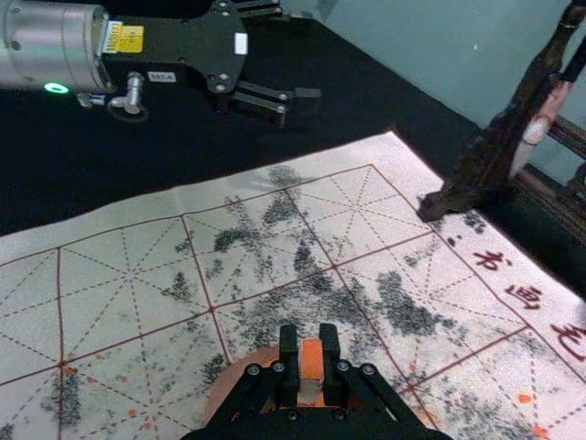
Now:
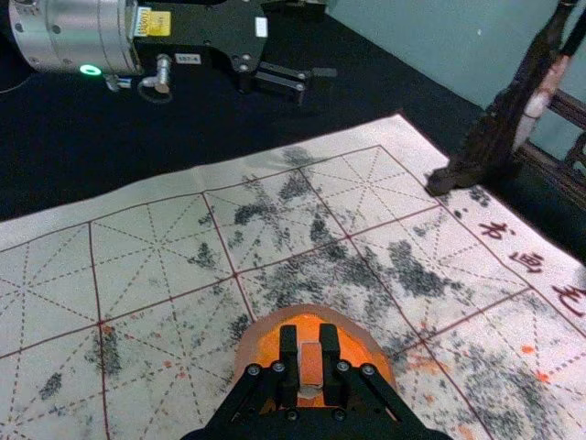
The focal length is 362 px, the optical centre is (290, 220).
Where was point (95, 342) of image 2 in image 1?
[55, 387]
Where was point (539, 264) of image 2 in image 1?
[537, 299]
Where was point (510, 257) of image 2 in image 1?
[506, 290]
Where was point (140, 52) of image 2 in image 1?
[110, 70]
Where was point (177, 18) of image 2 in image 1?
[150, 34]
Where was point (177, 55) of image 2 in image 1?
[149, 73]
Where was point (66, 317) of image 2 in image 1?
[25, 357]
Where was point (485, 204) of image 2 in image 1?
[480, 231]
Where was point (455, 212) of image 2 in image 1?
[449, 239]
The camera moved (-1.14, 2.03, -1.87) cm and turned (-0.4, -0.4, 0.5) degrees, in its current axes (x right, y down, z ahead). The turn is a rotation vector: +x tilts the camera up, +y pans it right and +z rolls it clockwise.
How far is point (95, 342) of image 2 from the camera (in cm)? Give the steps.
In image 1: (55, 387)
Lens distortion: small
With the camera's turn undone = (55, 387) rotated by (0.4, 0.4, -0.5) degrees = (61, 385)
Disparity in y = 385 - 342 = 43 px
Pixels from centre = 385 - 220 = 165 px
Depth = (focal length * move down - pixels from centre * move ahead) / disparity = (362 * 2.03 - 165 * (-1.87)) / 43 = (734.86 - (-308.55)) / 43 = 1043.41 / 43 = 24.3 cm
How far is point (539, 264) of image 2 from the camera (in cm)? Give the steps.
In image 1: (537, 299)
Lens distortion: small
With the camera's turn undone = (537, 299) rotated by (0.4, 0.4, -0.5) degrees = (541, 295)
Disparity in y = 295 - 264 = 31 px
Pixels from centre = 295 - 220 = 75 px
Depth = (focal length * move down - pixels from centre * move ahead) / disparity = (362 * 2.03 - 75 * (-1.87)) / 31 = (734.86 - (-140.25)) / 31 = 875.11 / 31 = 28.2 cm
